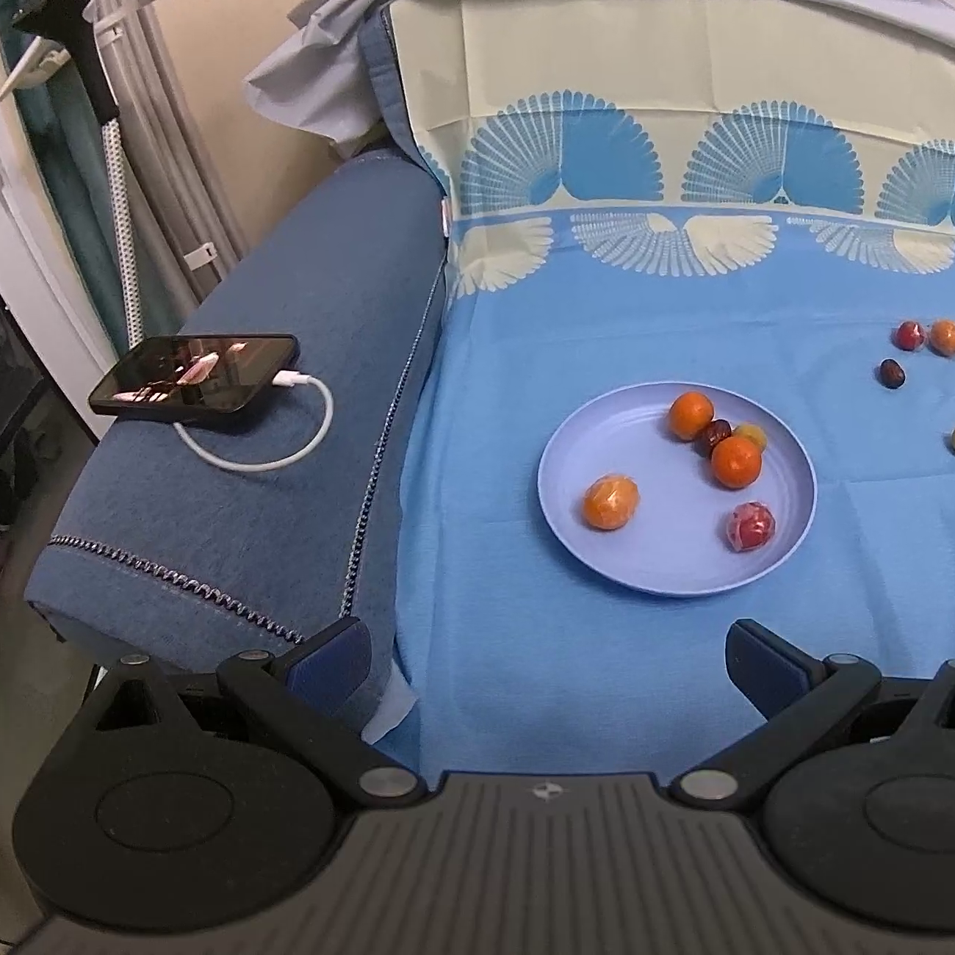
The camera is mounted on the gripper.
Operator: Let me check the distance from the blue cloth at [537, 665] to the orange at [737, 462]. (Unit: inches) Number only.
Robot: 7.6
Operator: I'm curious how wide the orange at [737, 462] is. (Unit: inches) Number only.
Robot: 1.4
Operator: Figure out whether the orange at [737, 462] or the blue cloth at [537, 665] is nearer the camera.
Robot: blue cloth
